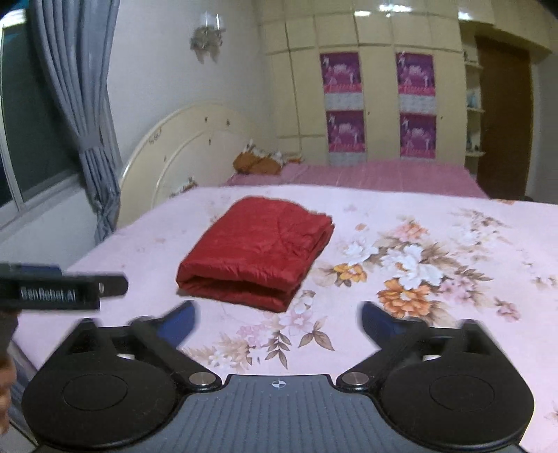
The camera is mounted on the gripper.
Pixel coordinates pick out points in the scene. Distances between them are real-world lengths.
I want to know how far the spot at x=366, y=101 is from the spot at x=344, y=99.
21 cm
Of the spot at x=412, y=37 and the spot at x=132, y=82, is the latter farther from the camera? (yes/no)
no
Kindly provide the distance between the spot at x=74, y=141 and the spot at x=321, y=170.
172 cm
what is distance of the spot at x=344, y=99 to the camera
217 cm
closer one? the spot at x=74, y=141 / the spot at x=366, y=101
the spot at x=74, y=141
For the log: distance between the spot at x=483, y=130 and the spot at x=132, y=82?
328 cm
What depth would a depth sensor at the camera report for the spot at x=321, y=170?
200 cm
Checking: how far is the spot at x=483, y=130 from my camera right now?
205 cm
